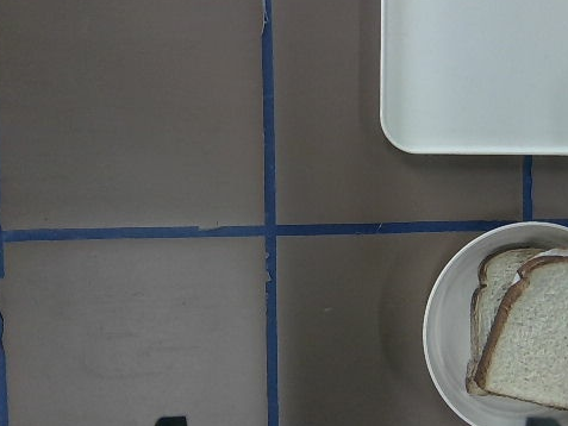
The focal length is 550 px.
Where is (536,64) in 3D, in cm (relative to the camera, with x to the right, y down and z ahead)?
(23.4, -13.7, 50.7)

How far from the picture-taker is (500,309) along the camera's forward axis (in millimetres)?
474

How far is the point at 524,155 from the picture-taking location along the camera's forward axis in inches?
20.05

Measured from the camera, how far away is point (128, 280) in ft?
1.643

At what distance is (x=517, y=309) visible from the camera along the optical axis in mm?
469

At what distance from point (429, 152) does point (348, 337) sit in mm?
184

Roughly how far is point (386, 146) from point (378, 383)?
220 mm

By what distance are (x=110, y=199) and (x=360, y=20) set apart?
27.6 cm

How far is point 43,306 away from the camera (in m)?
0.499

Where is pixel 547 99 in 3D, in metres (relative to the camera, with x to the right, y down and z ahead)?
(0.245, -0.106, 0.507)

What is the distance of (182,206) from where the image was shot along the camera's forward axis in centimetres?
50.2

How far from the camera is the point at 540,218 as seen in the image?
51.1 cm

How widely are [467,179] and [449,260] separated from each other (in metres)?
0.077

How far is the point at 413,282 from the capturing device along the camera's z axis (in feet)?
1.665

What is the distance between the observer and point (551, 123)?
1.665 ft

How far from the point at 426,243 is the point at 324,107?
0.514ft

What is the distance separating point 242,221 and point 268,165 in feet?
0.184

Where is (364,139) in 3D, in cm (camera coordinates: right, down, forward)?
(7.4, -6.7, 50.5)
